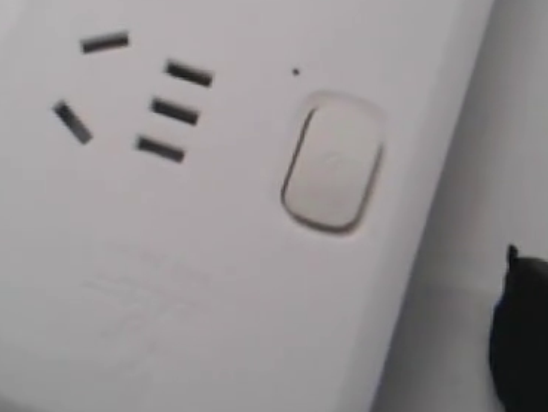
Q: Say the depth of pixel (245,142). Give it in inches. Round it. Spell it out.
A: four inches
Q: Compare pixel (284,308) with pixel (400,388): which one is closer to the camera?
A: pixel (284,308)
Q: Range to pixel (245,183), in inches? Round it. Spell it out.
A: four inches
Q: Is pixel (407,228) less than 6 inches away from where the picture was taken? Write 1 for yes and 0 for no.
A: 1
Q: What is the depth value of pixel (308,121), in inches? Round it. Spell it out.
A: four inches
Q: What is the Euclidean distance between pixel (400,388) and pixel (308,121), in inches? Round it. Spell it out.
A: two inches
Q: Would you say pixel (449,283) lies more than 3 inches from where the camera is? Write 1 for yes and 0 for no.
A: 1
